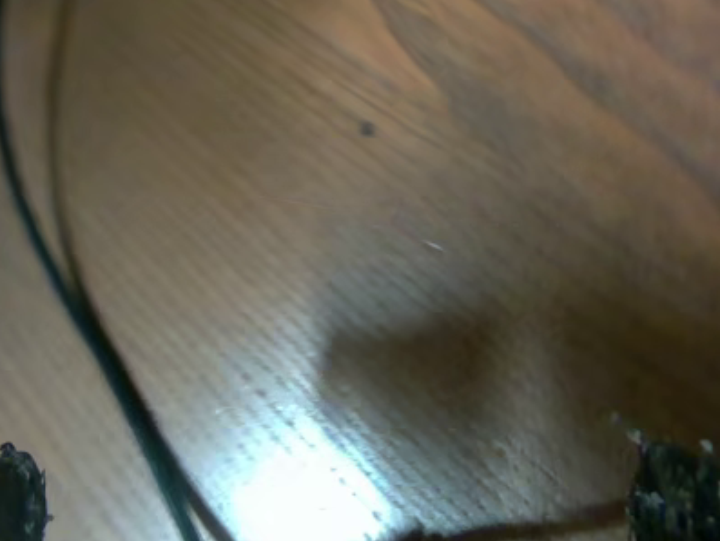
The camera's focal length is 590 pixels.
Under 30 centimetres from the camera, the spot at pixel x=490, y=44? yes
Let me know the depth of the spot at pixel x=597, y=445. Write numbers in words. twelve centimetres
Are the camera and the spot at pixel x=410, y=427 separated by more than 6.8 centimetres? yes
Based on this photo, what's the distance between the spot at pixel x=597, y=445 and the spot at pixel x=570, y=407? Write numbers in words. one centimetre
